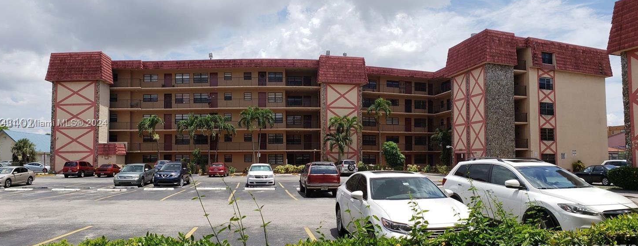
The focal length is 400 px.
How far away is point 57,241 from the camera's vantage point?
27.3ft

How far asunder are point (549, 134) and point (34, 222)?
41570 mm

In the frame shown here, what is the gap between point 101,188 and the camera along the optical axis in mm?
24429

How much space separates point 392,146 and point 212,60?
77.9ft

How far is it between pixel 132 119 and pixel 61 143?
788 cm

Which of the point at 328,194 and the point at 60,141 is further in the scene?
the point at 60,141

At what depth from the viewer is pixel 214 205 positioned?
50.2ft

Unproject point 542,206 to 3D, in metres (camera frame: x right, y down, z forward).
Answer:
(4.08, 1.52, 7.41)

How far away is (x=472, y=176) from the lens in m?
10.1

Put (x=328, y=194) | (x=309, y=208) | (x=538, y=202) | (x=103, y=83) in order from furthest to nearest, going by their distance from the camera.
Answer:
(x=103, y=83) > (x=328, y=194) > (x=309, y=208) > (x=538, y=202)

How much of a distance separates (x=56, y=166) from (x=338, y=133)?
105 feet

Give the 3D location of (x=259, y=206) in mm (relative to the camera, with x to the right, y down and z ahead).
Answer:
(-2286, 3189, 15531)

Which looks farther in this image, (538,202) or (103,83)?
(103,83)

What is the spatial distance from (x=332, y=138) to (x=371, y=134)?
9.49m

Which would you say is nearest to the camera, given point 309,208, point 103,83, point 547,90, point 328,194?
point 309,208

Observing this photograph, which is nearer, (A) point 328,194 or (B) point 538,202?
(B) point 538,202

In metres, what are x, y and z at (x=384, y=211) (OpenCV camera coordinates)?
(1.09, 1.47, 6.71)

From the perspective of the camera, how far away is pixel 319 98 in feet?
163

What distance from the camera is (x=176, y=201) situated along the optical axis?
1686 centimetres

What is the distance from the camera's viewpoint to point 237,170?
5016 cm

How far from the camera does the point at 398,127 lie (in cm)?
5336

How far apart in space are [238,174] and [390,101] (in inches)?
800

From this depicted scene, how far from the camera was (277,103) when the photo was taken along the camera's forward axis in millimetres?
49822
